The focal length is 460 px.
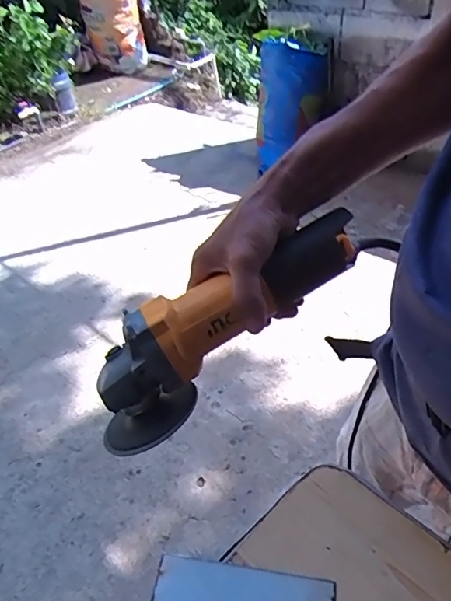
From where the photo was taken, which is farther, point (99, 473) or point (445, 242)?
point (99, 473)

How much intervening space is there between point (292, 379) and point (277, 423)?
0.185m

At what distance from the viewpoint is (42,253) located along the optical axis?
7.020 ft

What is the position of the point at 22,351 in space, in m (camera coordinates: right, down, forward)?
(-0.751, 0.189, 1.703)

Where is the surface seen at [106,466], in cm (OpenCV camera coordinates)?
(-34.4, 48.1, 131.1)

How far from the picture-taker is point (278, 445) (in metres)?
1.295

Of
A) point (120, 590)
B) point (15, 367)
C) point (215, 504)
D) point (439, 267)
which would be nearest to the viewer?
point (439, 267)

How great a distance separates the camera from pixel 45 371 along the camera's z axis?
160.2 centimetres

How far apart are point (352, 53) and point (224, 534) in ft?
7.120

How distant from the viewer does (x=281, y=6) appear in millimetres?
2343

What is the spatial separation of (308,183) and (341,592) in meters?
0.354

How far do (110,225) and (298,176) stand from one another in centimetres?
254.9

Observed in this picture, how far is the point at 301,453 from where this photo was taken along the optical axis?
126.4cm

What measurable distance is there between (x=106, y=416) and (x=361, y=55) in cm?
200.3

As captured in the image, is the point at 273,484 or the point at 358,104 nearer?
the point at 358,104

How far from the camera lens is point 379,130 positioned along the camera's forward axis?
15.52 inches

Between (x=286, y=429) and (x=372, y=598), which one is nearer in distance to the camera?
(x=372, y=598)

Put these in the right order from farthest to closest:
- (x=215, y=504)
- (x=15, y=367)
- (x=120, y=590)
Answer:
(x=15, y=367) → (x=215, y=504) → (x=120, y=590)

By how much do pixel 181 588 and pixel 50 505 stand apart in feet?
3.377

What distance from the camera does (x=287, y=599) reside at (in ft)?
1.261

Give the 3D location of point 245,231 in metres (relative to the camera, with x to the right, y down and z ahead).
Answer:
(0.016, -0.056, 0.370)

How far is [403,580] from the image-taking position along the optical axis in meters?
0.390

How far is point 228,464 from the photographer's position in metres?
1.272
